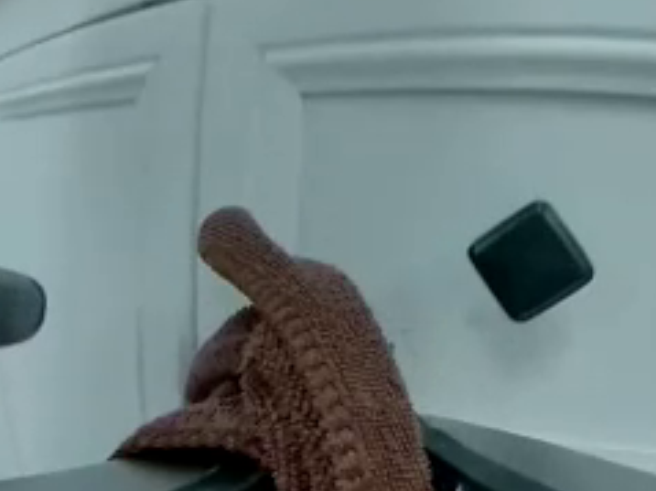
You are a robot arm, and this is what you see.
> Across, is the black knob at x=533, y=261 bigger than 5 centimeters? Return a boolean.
False
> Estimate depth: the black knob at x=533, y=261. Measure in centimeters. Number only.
11.4
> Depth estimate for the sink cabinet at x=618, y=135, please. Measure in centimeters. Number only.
11.7
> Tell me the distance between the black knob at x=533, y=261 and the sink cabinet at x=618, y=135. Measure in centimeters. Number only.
5.0
